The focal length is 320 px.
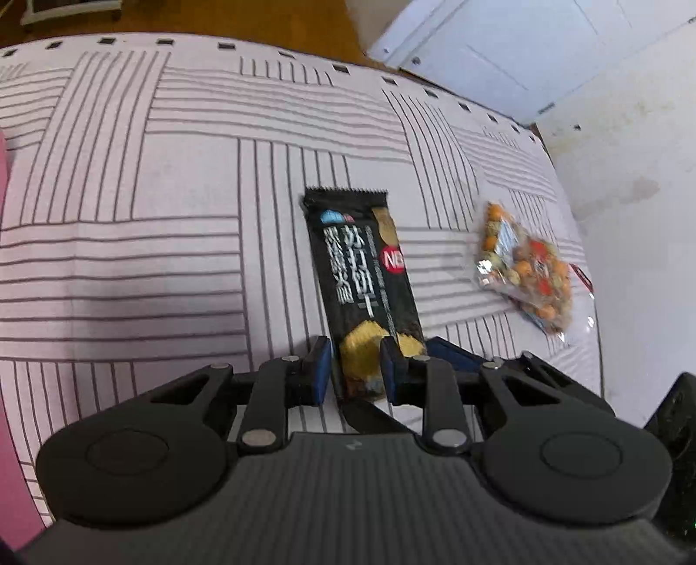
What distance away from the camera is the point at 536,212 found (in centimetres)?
33.6

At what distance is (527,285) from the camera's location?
0.803 ft

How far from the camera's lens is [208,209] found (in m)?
0.16

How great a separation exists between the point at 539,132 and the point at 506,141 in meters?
1.43

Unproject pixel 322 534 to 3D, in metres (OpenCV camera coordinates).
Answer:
(-0.004, 0.039, 0.036)

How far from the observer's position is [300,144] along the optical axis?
0.20 metres

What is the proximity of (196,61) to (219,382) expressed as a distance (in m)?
0.23

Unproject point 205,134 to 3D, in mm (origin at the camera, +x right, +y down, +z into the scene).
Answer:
(-89, -82, 172)

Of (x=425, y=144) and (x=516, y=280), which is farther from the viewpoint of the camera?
(x=425, y=144)

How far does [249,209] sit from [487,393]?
14.8cm

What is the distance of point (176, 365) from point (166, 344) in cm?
1.1

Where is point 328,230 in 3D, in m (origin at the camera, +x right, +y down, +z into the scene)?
(-0.014, -0.022, 0.185)

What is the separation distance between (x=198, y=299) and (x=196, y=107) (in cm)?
12.6

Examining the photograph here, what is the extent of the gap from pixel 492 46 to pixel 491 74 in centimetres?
16.7

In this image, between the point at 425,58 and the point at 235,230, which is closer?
the point at 235,230

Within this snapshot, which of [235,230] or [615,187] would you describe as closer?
[235,230]

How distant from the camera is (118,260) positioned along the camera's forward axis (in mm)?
131

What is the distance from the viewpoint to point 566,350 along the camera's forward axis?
0.30 meters

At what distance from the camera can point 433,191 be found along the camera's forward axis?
25.3cm

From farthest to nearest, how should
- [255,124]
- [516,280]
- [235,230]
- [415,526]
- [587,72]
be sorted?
[587,72], [516,280], [255,124], [235,230], [415,526]

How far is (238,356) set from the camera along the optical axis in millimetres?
148

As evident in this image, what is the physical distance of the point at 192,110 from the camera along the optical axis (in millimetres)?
173

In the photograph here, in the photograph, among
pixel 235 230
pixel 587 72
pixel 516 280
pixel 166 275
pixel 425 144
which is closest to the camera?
pixel 166 275
